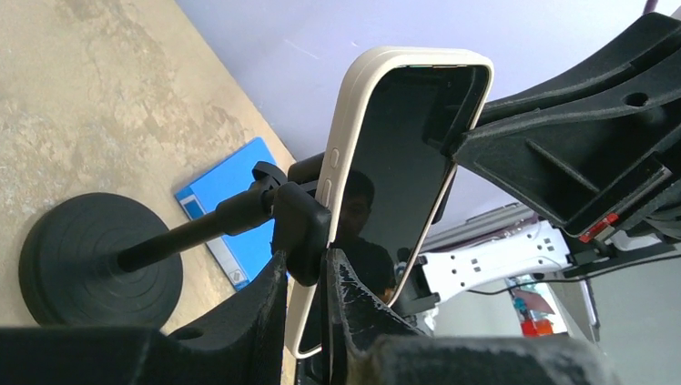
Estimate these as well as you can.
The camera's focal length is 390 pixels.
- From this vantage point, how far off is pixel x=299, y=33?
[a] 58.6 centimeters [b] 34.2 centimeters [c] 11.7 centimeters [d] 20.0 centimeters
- a
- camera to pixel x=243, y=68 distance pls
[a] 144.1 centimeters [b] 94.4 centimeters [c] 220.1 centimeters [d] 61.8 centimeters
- d
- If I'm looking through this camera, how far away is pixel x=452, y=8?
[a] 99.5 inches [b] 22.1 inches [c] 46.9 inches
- b
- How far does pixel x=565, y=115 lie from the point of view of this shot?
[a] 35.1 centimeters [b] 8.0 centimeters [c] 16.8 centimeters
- c
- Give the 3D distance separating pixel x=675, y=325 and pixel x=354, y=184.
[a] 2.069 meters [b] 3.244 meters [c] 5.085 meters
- b
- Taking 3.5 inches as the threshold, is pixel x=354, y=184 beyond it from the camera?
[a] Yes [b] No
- a
